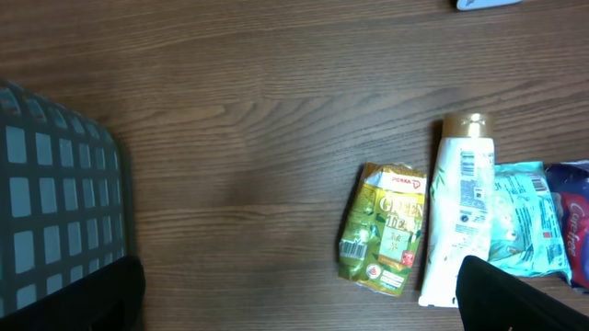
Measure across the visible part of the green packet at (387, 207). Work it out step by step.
True span ≈ 12.8 cm
Opposite edges: (365, 286), (400, 164)
Span in pixels = √((400 - 365)² + (286 - 164)²) = 127 px
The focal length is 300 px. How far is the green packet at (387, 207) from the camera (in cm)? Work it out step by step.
Distance = focal length · true span / span in pixels = 300 · 12.8 / 127 = 30.2 cm
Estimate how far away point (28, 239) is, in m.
0.199
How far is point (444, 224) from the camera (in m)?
0.317
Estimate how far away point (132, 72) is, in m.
0.375
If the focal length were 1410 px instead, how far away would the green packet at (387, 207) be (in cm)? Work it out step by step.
Distance = focal length · true span / span in pixels = 1410 · 12.8 / 127 = 142.1 cm
